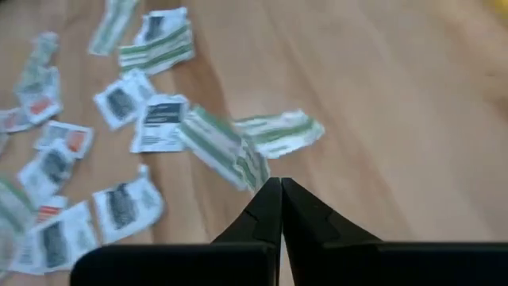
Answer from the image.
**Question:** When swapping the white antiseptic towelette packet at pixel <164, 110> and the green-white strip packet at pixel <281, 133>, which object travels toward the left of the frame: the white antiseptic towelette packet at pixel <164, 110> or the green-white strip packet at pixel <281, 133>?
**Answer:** the green-white strip packet

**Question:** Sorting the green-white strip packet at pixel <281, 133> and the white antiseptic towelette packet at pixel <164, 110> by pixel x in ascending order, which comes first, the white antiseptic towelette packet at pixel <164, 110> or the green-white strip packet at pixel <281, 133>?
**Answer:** the white antiseptic towelette packet

